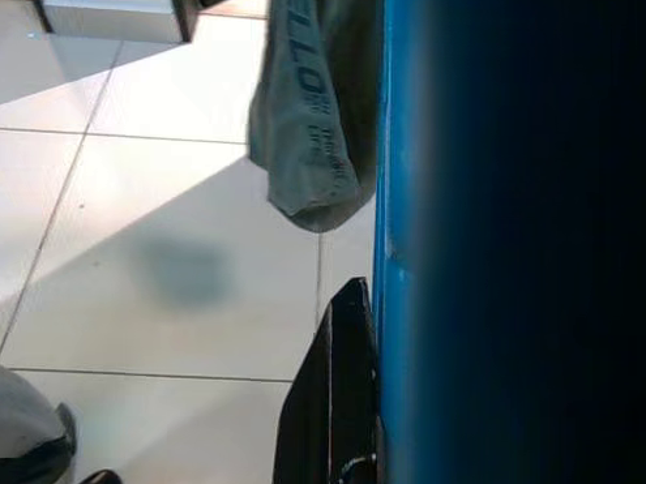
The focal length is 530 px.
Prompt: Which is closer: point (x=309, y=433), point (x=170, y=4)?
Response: Point (x=309, y=433).

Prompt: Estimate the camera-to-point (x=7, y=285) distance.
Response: 89.3 centimetres.

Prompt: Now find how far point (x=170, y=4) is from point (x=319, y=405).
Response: 122.9 centimetres.

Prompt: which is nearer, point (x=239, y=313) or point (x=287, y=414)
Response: Point (x=287, y=414).

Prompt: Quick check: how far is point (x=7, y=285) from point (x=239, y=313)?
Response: 38.9 centimetres.

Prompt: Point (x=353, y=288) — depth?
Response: 9.3 centimetres.

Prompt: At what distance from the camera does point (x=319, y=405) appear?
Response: 7.5 centimetres.

